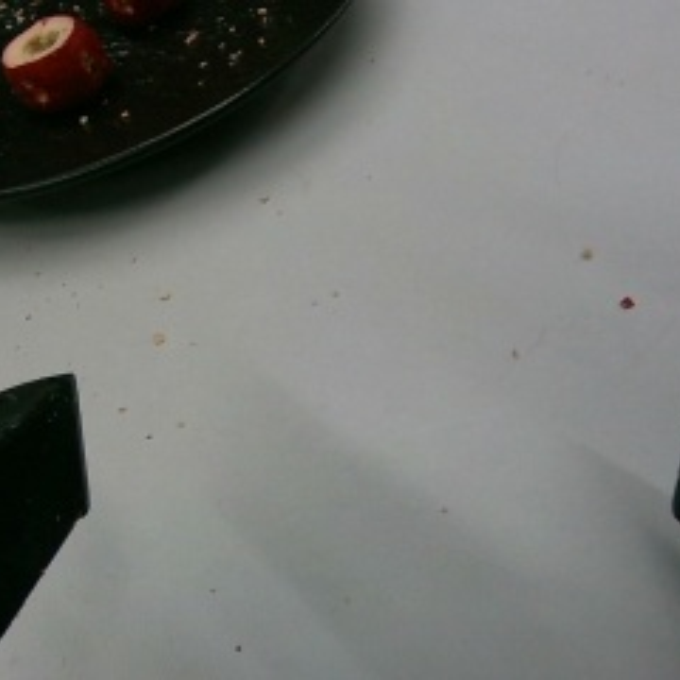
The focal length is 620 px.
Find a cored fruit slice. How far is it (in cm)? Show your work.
Location: (58, 63)
Edge pixels: (12, 85), (101, 41)
Apparent size = sqrt((101 - 12)^2 + (85 - 41)^2) = 99 px
Real size ≈ 3.1 cm
Distance = focal length * real size / apparent size = 620 * 3.1 / 99 = 19.4 cm
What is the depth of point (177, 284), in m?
0.162
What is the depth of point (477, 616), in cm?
10.5
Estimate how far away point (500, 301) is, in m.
0.138
